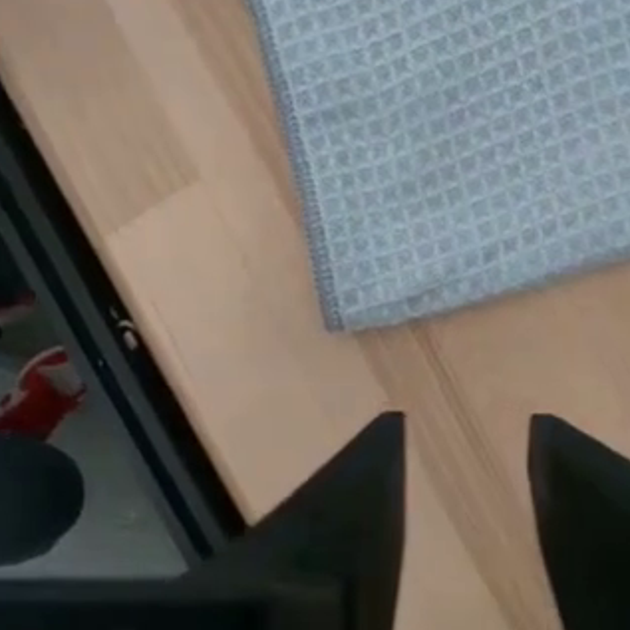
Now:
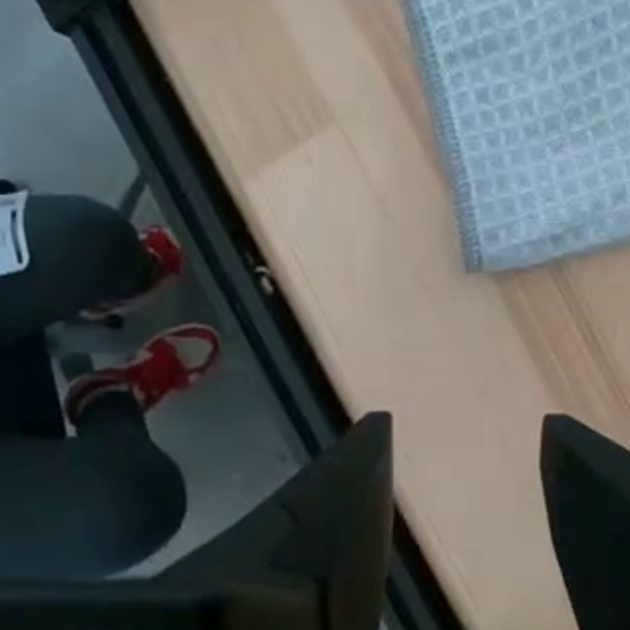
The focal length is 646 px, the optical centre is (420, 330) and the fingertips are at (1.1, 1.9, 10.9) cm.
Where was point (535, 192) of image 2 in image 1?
[392, 254]
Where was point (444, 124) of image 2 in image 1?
[304, 186]
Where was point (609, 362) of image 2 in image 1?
[469, 418]
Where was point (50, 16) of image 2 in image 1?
out of view
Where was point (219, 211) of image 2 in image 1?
[78, 264]
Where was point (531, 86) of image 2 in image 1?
[389, 151]
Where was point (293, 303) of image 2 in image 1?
[158, 359]
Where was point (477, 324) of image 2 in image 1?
[341, 383]
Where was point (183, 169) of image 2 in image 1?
[38, 219]
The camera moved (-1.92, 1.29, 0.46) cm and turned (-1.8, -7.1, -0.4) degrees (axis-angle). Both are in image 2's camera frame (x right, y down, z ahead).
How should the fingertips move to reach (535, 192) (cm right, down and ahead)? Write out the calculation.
Match in image 1: (392, 254)
Lens distortion: small
With the camera's turn undone = (392, 254) rotated by (1.8, 7.1, 0.4) degrees = (473, 233)
Shift in x = 473 - 535 = -62 px
Pixels from centre = 473 - 420 = 53 px
Depth = (focal length * move right - pixels from centre * move ahead) / shift = (646 * (-1.92) - 53 * 0.46) / (-62) = (-1240.32 - 24.38) / (-62) = -1264.7 / (-62) = 20.4 cm
Right of the camera = (x - centre x) * depth / focal length = (535 - 420) * 20.4 / 646 = 3.6 cm
Down from the camera = (y - centre y) * depth / focal length = (192 - 330) * 20.4 / 646 = -4.4 cm
From the fingertips = (right, down, depth) - fingertips = (3.6, -4.4, 20.4) - (1.1, 1.9, 10.9) = (2.5, -6.3, 9.5) cm
If I closed now, would that point be between the fingertips? no
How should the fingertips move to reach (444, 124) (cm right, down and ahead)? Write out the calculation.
Match in image 1: (304, 186)
Lens distortion: small
With the camera's turn undone = (304, 186) rotated by (1.8, 7.1, 0.4) degrees = (386, 166)
Shift in x = 386 - 444 = -58 px
Pixels from centre = 386 - 420 = -34 px
Depth = (focal length * move right - pixels from centre * move ahead) / shift = (646 * (-1.92) - (-34) * 0.46) / (-58) = (-1240.32 - (-15.64)) / (-58) = -1224.68 / (-58) = 21.1 cm
Right of the camera = (x - centre x) * depth / focal length = (444 - 420) * 21.1 / 646 = 0.8 cm
Down from the camera = (y - centre y) * depth / focal length = (124 - 330) * 21.1 / 646 = -6.7 cm
From the fingertips = (right, down, depth) - fingertips = (0.8, -6.7, 21.1) - (1.1, 1.9, 10.9) = (-0.3, -8.6, 10.2) cm
If I closed now, would that point be between the fingertips? no
